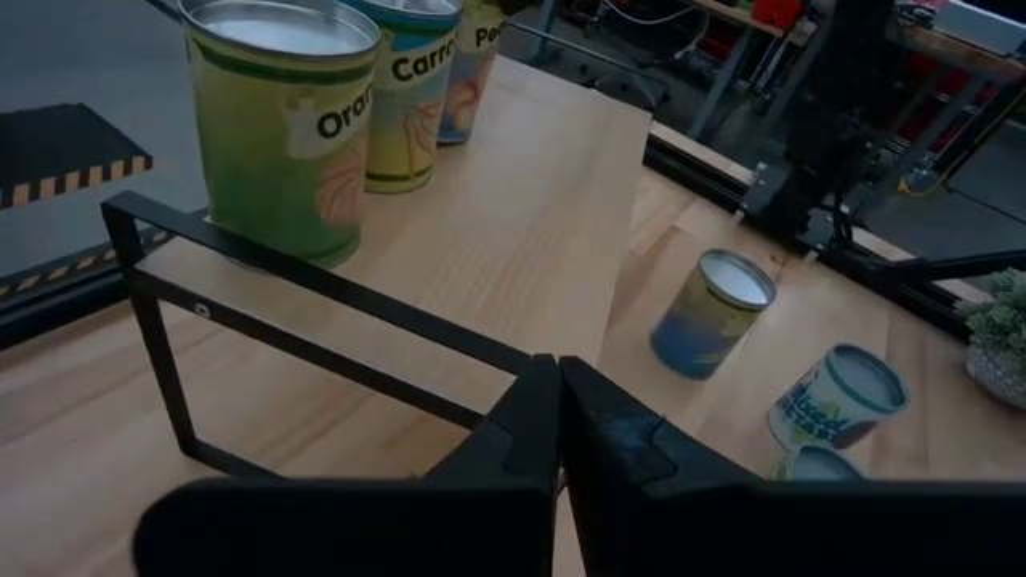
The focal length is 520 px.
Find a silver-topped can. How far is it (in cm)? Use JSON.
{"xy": [728, 290], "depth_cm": 40.8}
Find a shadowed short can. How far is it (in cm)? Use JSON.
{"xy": [279, 55], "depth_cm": 17.0}
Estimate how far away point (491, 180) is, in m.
0.33
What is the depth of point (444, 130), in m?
0.34
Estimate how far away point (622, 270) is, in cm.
56.7
